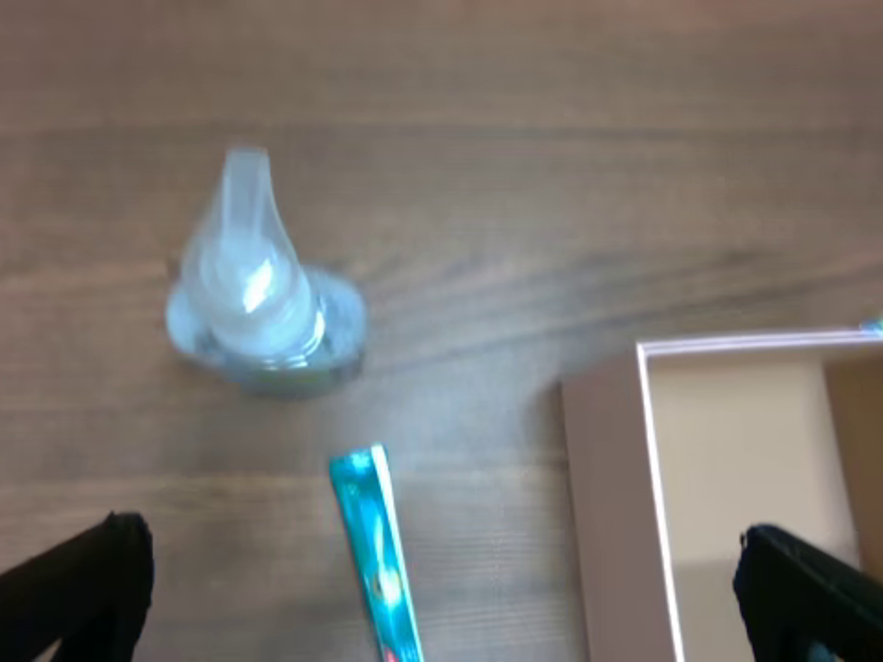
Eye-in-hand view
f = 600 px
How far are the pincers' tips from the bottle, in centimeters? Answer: around 13.5 centimetres
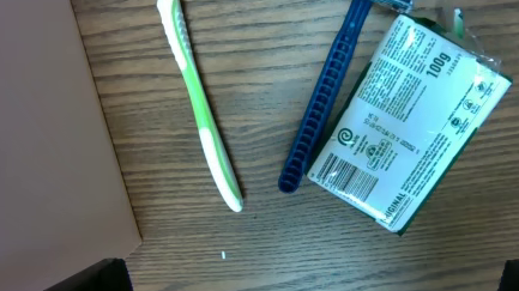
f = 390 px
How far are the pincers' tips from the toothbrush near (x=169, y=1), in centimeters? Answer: around 15.4 centimetres
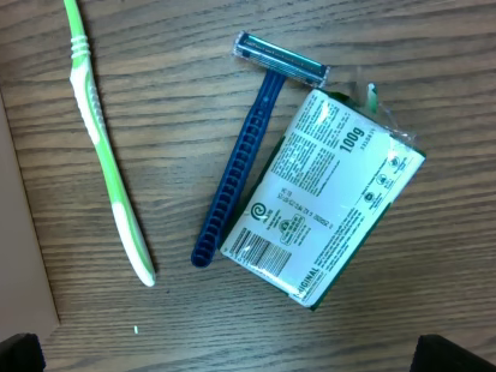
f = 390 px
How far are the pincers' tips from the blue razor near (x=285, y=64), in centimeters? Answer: around 13.0 centimetres
